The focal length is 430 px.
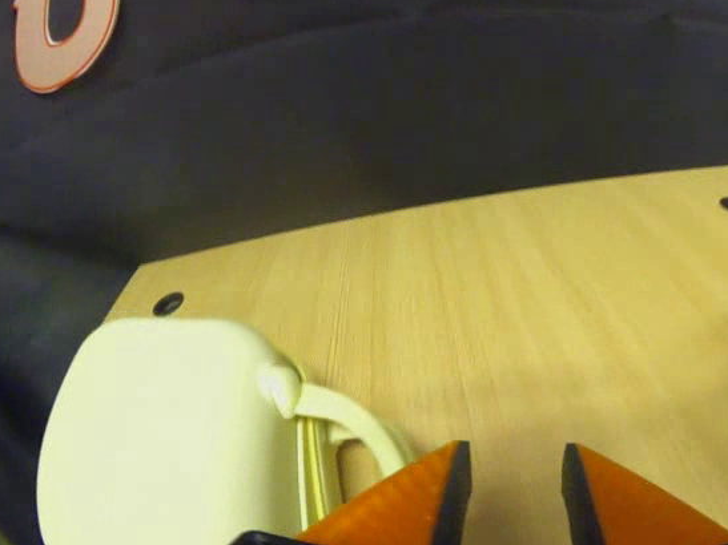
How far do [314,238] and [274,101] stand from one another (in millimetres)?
244

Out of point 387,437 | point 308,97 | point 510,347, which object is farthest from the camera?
point 308,97

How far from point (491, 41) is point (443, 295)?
38.5cm

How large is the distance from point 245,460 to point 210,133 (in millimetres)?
516

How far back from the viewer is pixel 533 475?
272 millimetres

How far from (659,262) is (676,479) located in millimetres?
307

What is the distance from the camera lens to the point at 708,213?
46.2 cm

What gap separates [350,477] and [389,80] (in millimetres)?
523

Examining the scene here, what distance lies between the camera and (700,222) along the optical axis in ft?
1.480

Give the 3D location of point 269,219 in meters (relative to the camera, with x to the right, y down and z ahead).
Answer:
(-0.160, -0.094, 0.689)

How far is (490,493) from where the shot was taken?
0.271m

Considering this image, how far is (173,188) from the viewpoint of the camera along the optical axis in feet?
2.094

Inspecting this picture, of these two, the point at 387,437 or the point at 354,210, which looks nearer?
the point at 387,437

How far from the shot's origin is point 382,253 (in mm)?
587

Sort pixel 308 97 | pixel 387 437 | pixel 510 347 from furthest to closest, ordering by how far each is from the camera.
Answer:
pixel 308 97, pixel 510 347, pixel 387 437

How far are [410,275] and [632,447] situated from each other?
34.1cm

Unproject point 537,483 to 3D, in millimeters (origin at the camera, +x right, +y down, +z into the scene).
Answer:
(115, 183, 265)

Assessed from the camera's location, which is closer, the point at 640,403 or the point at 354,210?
the point at 640,403

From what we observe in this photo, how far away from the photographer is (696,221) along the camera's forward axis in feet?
1.498

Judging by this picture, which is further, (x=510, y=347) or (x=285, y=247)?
(x=285, y=247)

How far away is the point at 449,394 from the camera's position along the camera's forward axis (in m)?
0.363

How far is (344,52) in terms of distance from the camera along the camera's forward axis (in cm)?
49.9

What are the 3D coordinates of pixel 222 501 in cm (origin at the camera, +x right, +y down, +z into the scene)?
(-9.2, 13.8, 19.8)
